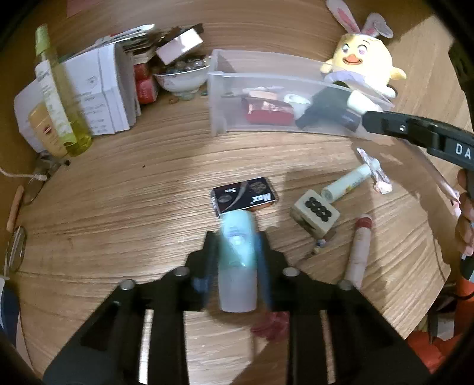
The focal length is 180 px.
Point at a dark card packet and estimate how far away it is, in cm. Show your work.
Location: (245, 196)
Edges: (212, 203), (274, 189)
Apparent size = sqrt((274 - 212)**2 + (203 - 189)**2) = 64 px
Physical size ~ 5.2 cm
Depth = focal length * physical size / apparent size = 180 * 5.2 / 64 = 14.6 cm
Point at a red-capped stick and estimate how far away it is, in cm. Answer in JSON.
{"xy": [359, 252], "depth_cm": 11.0}
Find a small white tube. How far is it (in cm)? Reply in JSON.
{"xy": [346, 183], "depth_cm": 14.9}
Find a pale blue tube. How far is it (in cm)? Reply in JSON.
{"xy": [237, 261], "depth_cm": 10.6}
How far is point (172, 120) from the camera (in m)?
0.230
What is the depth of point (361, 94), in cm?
11.9
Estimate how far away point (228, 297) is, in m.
0.100
